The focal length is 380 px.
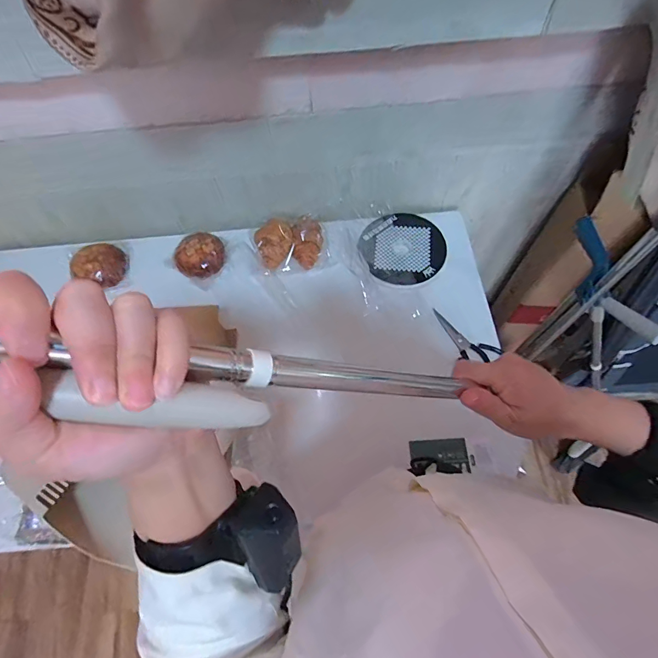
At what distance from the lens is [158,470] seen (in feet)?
0.66

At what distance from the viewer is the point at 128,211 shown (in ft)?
2.66

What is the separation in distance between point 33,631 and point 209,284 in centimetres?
120.8

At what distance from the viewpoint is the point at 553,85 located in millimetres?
614

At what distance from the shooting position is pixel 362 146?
70.3 cm

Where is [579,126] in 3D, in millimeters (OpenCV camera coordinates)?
(453, -366, 694)

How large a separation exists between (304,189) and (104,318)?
66.6 cm

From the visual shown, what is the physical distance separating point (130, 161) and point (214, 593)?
0.74m

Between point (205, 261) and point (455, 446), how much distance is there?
58.0cm

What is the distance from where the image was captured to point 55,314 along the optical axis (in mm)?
157

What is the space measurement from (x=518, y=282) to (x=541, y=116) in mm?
470

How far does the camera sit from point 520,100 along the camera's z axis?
631 mm

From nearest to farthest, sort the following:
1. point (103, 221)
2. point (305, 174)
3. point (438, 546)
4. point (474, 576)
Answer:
point (474, 576)
point (438, 546)
point (305, 174)
point (103, 221)

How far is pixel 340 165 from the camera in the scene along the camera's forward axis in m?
0.73

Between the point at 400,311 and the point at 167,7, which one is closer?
the point at 167,7

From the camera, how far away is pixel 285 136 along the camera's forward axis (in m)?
0.67

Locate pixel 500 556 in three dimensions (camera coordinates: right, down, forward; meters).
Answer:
(0.100, 0.133, 0.224)

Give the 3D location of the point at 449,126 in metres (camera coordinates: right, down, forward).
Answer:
(0.210, -0.354, 0.671)

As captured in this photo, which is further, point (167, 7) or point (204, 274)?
point (204, 274)

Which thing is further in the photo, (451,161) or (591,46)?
(451,161)

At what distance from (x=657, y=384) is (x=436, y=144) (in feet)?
3.47

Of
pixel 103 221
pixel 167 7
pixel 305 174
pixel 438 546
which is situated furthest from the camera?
pixel 103 221

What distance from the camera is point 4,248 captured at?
844mm
